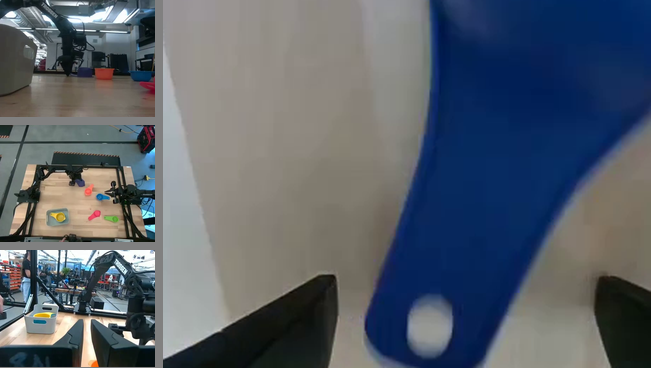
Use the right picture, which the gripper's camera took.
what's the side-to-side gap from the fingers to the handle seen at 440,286 0.005 m left
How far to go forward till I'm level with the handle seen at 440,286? about 0.006 m
